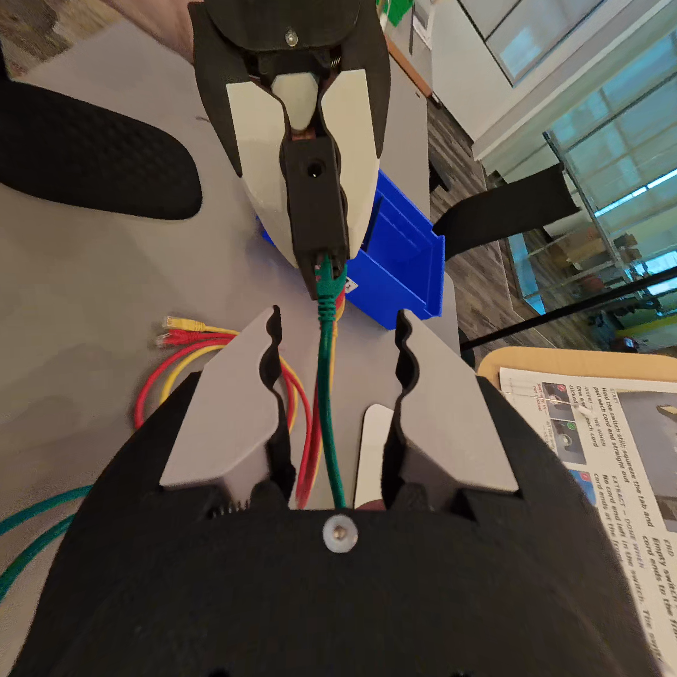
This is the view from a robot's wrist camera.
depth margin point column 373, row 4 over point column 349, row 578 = 9.4 centimetres.
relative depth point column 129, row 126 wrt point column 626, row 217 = -459.7 centimetres.
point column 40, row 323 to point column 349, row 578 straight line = 32.1 centimetres.
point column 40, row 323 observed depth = 23.7 centimetres.
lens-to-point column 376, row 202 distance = 51.8 centimetres.
